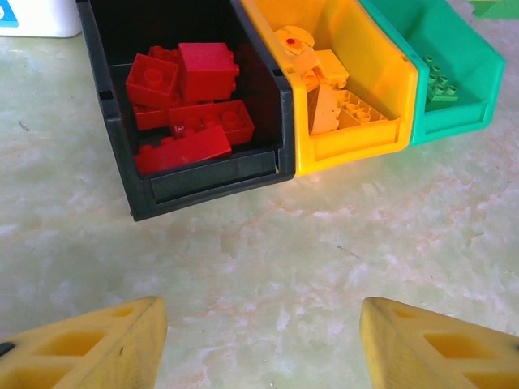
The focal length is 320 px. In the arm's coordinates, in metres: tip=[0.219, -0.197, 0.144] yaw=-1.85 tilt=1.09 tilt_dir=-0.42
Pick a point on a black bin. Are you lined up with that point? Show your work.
Black bin: at (211, 185)
Spot straight below the gripper: (212, 344)
Offset right in the picture ≈ -0.014 m
Offset up in the picture ≈ 0.091 m
Picture right, in the arm's axes = (cos(yaw), sin(yaw)) = (cos(-1.85), sin(-1.85)) = (-0.276, -0.961)
Picture up, in the arm's axes = (-sin(yaw), cos(yaw)) = (0.961, -0.276)
Move = offset right * picture right + offset up * picture up = -0.014 * (-0.276, -0.961) + 0.091 * (0.961, -0.276) = (0.091, -0.012) m
Target = tip + move = (0.219, -0.197) + (0.091, -0.012) = (0.310, -0.209) m
Length of the move = sqrt(0.091^2 + (-0.012)^2) = 0.092 m
Lined up (within 0.02 m)? 0.092 >= 0.02, so no
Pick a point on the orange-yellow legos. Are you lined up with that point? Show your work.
Orange-yellow legos: at (324, 89)
Spot straight below the gripper: (212, 344)
Offset right in the picture ≈ 0.079 m
Offset up in the picture ≈ 0.212 m
Picture right, in the arm's axes = (cos(yaw), sin(yaw)) = (cos(-1.85), sin(-1.85)) = (-0.276, -0.961)
Picture up, in the arm's axes = (-sin(yaw), cos(yaw)) = (0.961, -0.276)
Move = offset right * picture right + offset up * picture up = 0.079 * (-0.276, -0.961) + 0.212 * (0.961, -0.276) = (0.182, -0.134) m
Target = tip + move = (0.219, -0.197) + (0.182, -0.134) = (0.401, -0.331) m
Length of the move = sqrt(0.182^2 + (-0.134)^2) = 0.226 m
Lined up (within 0.02 m)? 0.226 >= 0.02, so no
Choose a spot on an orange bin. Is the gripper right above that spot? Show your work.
Orange bin: at (349, 145)
Spot straight below the gripper: (212, 344)
Offset right in the picture ≈ 0.091 m
Offset up in the picture ≈ 0.145 m
Picture right, in the arm's axes = (cos(yaw), sin(yaw)) = (cos(-1.85), sin(-1.85)) = (-0.276, -0.961)
Picture up, in the arm's axes = (-sin(yaw), cos(yaw)) = (0.961, -0.276)
Move = offset right * picture right + offset up * picture up = 0.091 * (-0.276, -0.961) + 0.145 * (0.961, -0.276) = (0.114, -0.127) m
Target = tip + move = (0.219, -0.197) + (0.114, -0.127) = (0.333, -0.324) m
Length of the move = sqrt(0.114^2 + (-0.127)^2) = 0.171 m
Lined up (within 0.02 m)? 0.171 >= 0.02, so no
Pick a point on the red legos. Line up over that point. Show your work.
Red legos: at (190, 105)
Spot straight below the gripper: (212, 344)
Offset right in the picture ≈ -0.036 m
Offset up in the picture ≈ 0.171 m
Picture right, in the arm's axes = (cos(yaw), sin(yaw)) = (cos(-1.85), sin(-1.85)) = (-0.276, -0.961)
Picture up, in the arm's axes = (-sin(yaw), cos(yaw)) = (0.961, -0.276)
Move = offset right * picture right + offset up * picture up = -0.036 * (-0.276, -0.961) + 0.171 * (0.961, -0.276) = (0.174, -0.013) m
Target = tip + move = (0.219, -0.197) + (0.174, -0.013) = (0.393, -0.210) m
Length of the move = sqrt(0.174^2 + (-0.013)^2) = 0.174 m
Lined up already (within 0.02 m)? 0.174 >= 0.02, so no
